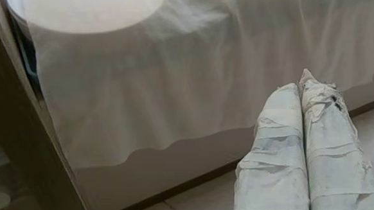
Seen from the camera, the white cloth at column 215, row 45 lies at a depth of 74.9cm.
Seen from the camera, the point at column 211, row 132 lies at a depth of 89.5cm.
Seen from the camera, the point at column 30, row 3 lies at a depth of 71.7cm.
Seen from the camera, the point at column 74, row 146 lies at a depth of 76.9cm.
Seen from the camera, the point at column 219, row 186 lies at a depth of 104.9cm.
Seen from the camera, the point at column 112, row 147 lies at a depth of 80.3cm.
